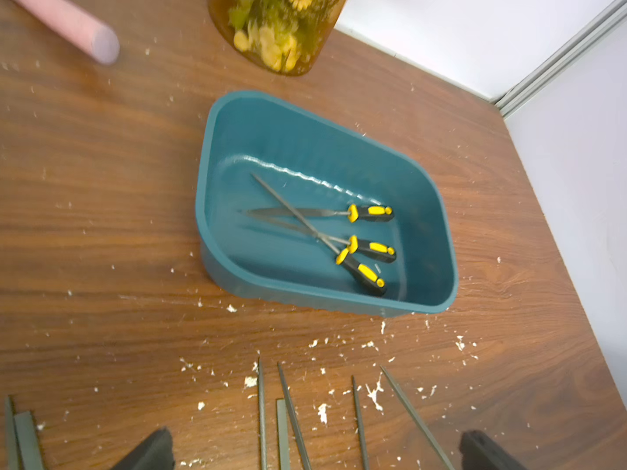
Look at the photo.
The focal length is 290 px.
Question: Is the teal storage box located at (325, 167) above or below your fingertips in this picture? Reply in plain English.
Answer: In the picture, the teal storage box located at (325, 167) is above the fingertips.

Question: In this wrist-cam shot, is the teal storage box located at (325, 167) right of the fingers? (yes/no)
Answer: yes

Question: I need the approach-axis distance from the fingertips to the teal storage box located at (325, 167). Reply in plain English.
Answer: The axial distance from the jaws to the teal storage box located at (325, 167) is 0.271 meters.

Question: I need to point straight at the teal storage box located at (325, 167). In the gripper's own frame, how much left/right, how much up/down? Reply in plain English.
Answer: To center the teal storage box located at (325, 167) on the tool axis, the gripper moves 0.014 meters right and 0.036 meters up.

